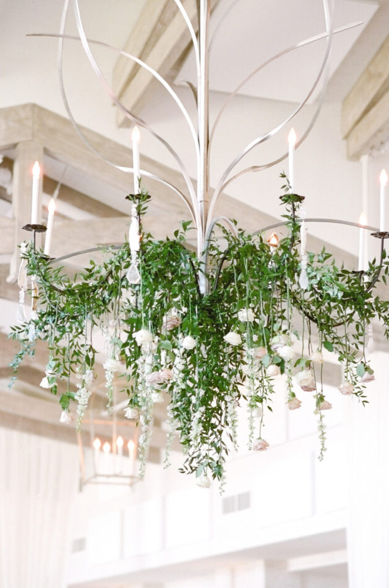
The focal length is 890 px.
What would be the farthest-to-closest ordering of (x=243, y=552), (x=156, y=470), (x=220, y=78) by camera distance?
(x=156, y=470) → (x=243, y=552) → (x=220, y=78)

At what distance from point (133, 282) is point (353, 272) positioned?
0.62m

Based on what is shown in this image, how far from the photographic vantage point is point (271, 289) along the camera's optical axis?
216 cm

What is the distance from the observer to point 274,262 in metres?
2.14

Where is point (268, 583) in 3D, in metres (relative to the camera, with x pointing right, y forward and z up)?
(0.80, 9.63, -3.12)

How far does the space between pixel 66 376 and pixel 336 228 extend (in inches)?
109

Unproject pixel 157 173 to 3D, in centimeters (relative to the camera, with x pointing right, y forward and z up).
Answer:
(-20, 469, 63)

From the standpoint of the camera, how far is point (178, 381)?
2.16 meters

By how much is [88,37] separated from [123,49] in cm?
19

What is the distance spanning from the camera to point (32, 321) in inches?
91.3

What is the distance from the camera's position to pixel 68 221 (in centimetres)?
473

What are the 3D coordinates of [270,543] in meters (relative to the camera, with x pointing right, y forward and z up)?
(0.72, 8.37, -2.35)

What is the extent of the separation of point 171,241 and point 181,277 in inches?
3.8

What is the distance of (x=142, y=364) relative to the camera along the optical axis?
2189 millimetres

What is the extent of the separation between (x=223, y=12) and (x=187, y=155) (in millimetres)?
785

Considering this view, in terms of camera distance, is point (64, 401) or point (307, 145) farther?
point (307, 145)

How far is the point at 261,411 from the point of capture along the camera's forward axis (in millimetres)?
2200

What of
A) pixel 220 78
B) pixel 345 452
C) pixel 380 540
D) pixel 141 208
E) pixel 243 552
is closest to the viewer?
pixel 141 208

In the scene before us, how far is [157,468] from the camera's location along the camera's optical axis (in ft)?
38.0

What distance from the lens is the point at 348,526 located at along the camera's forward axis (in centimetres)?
590

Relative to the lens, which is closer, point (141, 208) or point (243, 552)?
point (141, 208)

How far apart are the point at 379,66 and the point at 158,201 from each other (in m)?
1.34
